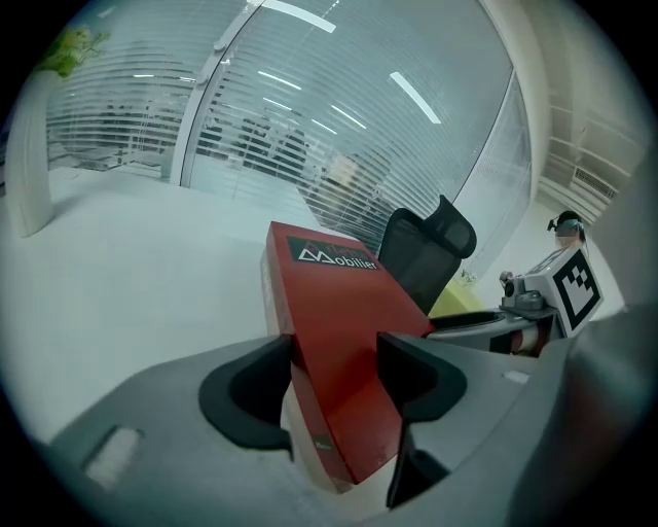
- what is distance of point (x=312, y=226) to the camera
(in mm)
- around 478 mm
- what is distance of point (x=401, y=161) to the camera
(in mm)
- around 473 mm
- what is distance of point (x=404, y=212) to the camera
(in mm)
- around 525 mm
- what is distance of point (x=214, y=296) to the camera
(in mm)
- around 152 mm
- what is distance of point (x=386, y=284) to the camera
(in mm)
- around 189 mm
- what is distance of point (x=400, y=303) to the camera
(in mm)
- around 168 mm
